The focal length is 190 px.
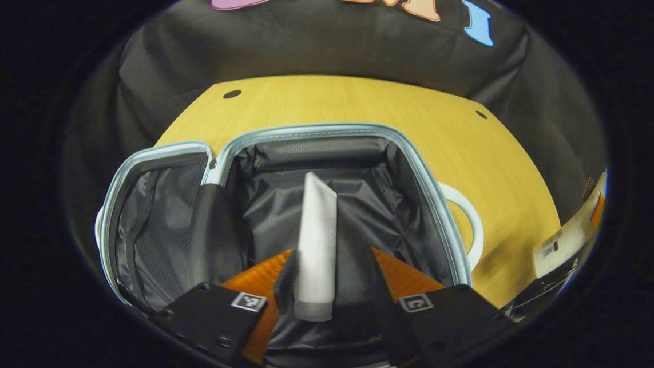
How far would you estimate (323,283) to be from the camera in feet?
0.42

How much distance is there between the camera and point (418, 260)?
16.4cm

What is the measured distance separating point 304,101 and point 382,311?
1.438ft

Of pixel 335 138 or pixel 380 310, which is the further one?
pixel 335 138

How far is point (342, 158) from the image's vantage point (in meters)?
0.22

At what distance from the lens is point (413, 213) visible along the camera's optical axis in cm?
18.6

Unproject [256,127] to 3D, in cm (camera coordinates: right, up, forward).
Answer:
(-13.9, 12.3, 32.2)

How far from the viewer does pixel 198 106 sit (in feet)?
1.25

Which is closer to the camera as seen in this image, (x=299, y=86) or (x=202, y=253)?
(x=202, y=253)

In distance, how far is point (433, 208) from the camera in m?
0.16

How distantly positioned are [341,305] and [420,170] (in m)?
0.18

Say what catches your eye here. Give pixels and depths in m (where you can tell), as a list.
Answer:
- open suitcase (334,133): 0.200 m
- white tube (317,245): 0.149 m
- wooden table (483,158): 0.313 m
- white handle (478,227)

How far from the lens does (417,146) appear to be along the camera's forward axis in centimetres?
31.5

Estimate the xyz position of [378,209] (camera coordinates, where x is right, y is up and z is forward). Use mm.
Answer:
(63, -36, 218)

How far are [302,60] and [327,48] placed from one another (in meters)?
0.08

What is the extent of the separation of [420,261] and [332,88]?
0.48 meters

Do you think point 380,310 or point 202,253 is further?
point 202,253

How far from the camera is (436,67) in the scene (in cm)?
41.8
